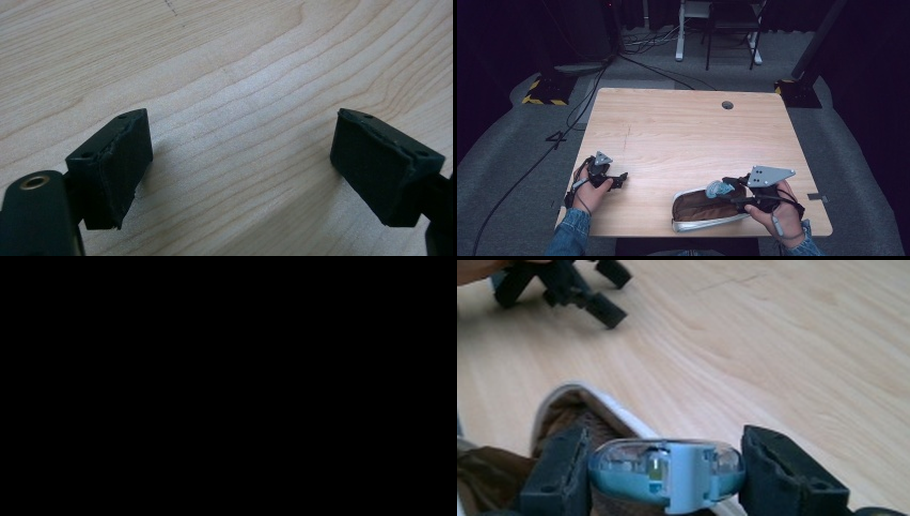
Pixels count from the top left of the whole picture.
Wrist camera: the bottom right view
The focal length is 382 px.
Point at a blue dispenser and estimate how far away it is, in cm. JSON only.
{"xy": [666, 473], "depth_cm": 8.1}
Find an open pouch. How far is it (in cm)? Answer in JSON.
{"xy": [480, 473], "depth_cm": 20.2}
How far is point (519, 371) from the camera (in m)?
0.364
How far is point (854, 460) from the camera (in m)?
0.292
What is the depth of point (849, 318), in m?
0.412
